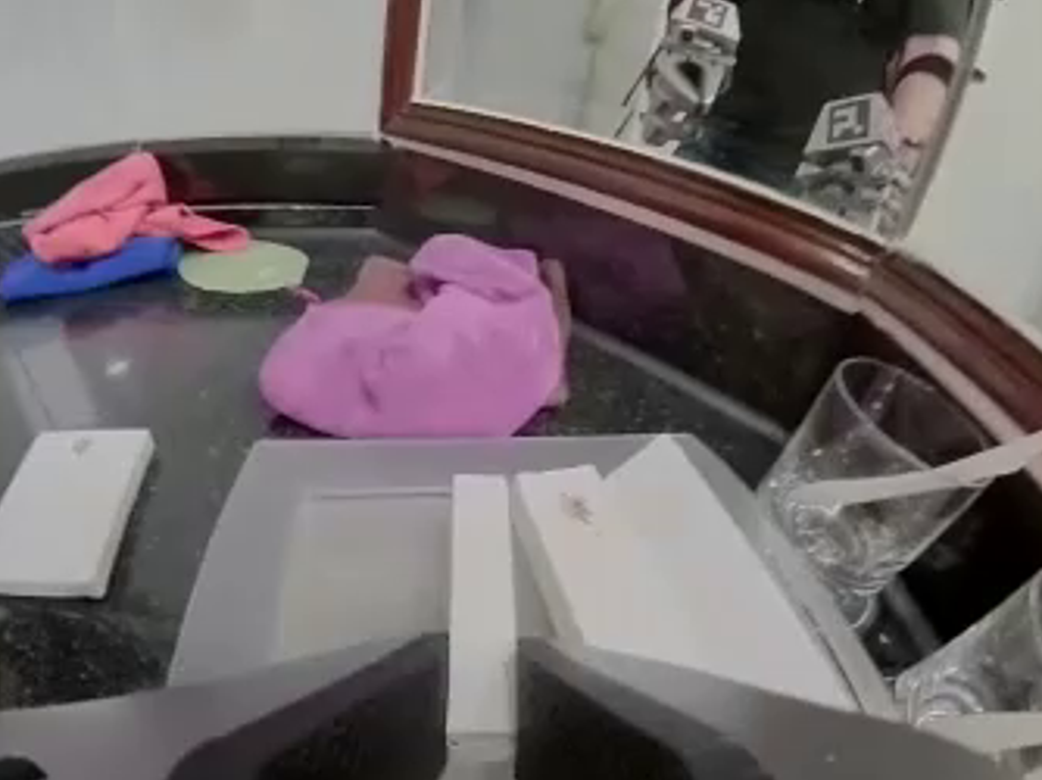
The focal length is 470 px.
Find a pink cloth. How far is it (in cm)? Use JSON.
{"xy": [466, 357], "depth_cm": 23.8}
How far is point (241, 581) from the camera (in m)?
0.119
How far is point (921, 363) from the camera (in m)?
0.175
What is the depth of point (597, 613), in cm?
11.7
